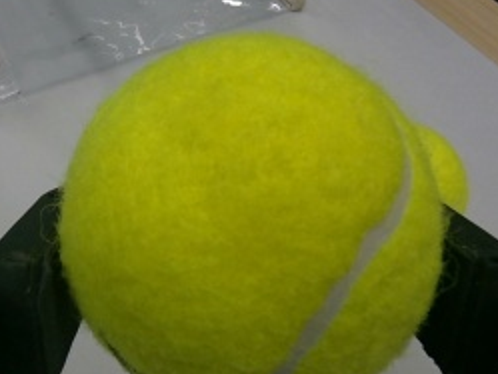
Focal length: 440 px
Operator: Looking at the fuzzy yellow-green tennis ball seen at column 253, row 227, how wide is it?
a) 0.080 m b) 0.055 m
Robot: b
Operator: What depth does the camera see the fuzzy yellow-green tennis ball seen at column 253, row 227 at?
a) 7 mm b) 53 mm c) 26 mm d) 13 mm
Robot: b
